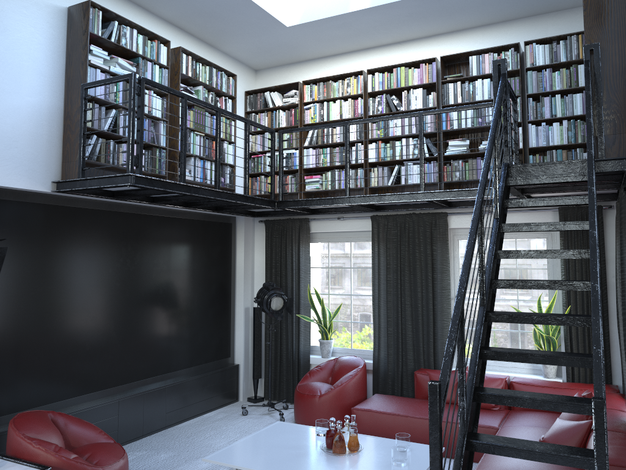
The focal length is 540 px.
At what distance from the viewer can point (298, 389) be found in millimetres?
6102

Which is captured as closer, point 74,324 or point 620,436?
point 620,436

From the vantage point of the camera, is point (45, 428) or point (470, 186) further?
point (470, 186)

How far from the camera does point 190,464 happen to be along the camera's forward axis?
16.0ft

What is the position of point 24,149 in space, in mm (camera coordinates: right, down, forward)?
(-2416, -538, 4541)

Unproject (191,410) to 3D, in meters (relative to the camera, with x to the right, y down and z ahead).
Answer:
(-1.41, 2.29, 6.29)

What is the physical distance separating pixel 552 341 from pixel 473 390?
3.43 meters

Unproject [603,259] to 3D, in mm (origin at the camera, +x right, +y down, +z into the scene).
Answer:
(2909, 460, 5433)

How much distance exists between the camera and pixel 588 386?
5204 millimetres

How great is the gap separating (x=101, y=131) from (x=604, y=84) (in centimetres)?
413

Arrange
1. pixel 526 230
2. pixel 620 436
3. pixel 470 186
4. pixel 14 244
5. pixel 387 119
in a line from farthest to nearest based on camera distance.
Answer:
pixel 470 186 > pixel 387 119 > pixel 14 244 > pixel 620 436 > pixel 526 230

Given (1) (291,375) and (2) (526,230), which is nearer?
(2) (526,230)

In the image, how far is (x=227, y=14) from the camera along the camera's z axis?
5.98m

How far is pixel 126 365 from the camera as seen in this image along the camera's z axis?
5.56 meters

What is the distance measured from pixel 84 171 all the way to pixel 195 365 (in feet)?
9.56

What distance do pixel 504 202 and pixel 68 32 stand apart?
160 inches

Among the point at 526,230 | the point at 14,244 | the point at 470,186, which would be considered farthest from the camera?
the point at 470,186

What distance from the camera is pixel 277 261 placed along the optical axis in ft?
23.7

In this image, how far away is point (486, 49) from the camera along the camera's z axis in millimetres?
5951

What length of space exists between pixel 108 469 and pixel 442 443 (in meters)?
2.75

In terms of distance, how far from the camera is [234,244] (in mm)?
7283

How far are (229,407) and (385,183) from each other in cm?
340

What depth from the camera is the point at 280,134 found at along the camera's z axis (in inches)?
250
